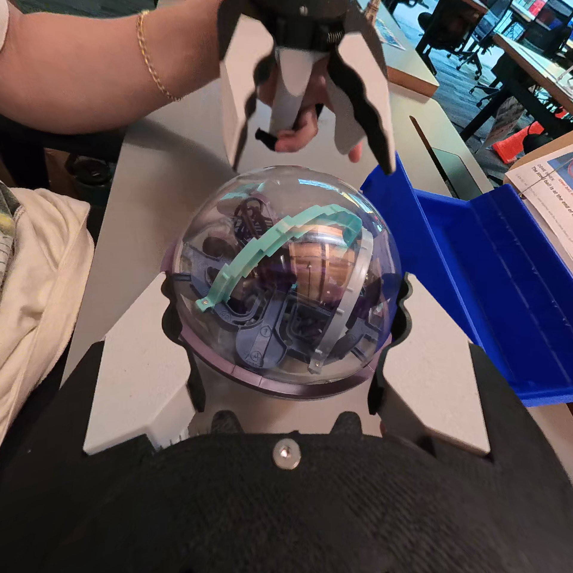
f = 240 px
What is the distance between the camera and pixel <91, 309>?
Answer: 20.3 centimeters
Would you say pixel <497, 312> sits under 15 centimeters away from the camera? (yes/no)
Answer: No
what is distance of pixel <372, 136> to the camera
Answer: 16.8 centimeters
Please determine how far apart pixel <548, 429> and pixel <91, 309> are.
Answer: 53.3 centimeters
